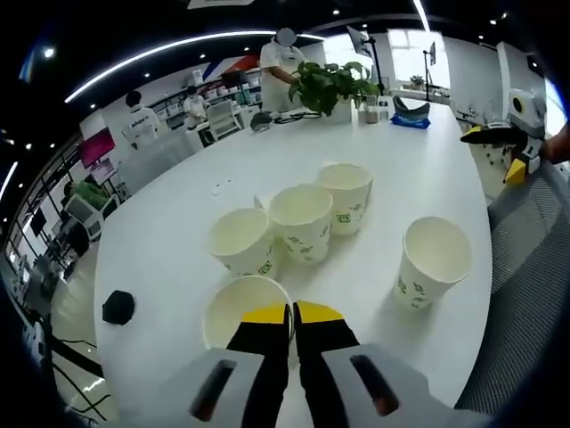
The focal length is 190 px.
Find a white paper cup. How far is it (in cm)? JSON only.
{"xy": [299, 209], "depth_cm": 21.8}
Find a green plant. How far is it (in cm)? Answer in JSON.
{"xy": [319, 85], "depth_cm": 59.3}
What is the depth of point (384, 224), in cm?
26.5
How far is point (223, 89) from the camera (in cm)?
417.8
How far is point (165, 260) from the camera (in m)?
0.306
